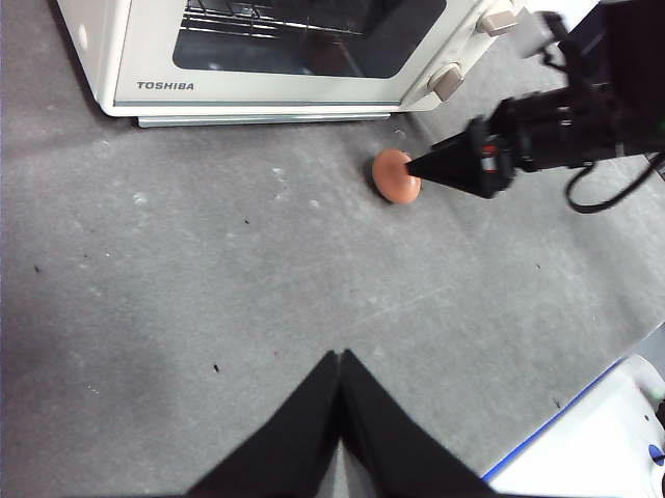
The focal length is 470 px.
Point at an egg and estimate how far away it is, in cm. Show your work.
Position in the image: (395, 175)
Endpoints: (383, 150), (407, 204)
Span in the image = √((407 - 383)² + (204 - 150)²) = 59 px
True span ≈ 5.9 cm
Distance = focal length × true span / span in the image = 470 × 5.9 / 59 = 47.0 cm
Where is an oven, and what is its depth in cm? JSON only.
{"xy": [156, 88], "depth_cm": 33.9}
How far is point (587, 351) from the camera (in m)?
0.510
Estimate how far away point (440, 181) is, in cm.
44.7
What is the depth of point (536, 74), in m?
0.855
